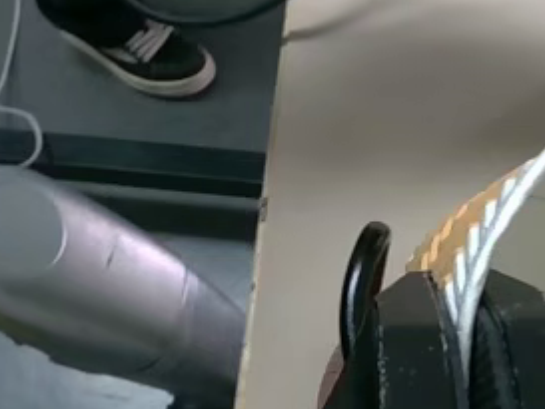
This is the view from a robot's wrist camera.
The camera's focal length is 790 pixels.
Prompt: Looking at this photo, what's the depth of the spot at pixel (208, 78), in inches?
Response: About 48.5 in

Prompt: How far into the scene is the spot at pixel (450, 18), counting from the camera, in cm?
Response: About 36.0 cm

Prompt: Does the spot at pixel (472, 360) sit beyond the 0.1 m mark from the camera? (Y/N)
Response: N

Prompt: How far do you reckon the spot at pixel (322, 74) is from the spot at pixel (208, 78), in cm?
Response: About 90.0 cm

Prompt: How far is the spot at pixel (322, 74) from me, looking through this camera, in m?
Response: About 0.350 m

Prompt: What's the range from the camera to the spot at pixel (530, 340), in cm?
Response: About 7.0 cm

